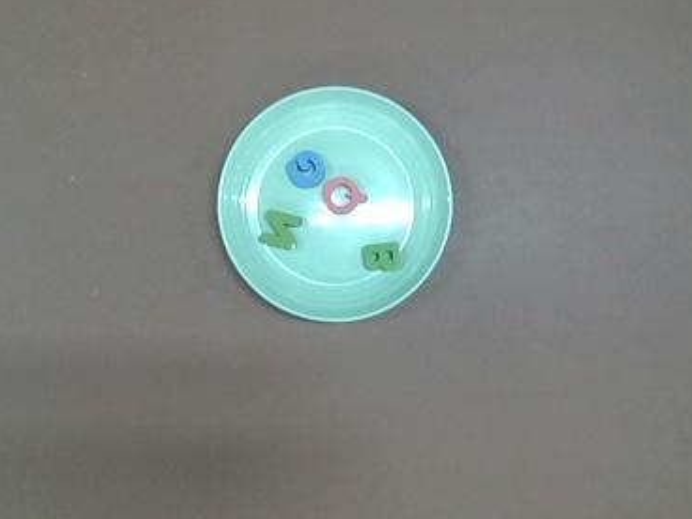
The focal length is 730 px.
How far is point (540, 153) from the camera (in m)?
0.64
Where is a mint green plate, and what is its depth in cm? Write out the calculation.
Position in the image: (346, 254)
Edges: (219, 204), (452, 204)
Apparent size = 452 - 219 = 233 px
True size: about 19.8 cm
Depth = focal length * true size / apparent size = 730 * 19.8 / 233 = 62.0 cm
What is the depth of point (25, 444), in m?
0.64
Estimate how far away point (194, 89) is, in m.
0.64
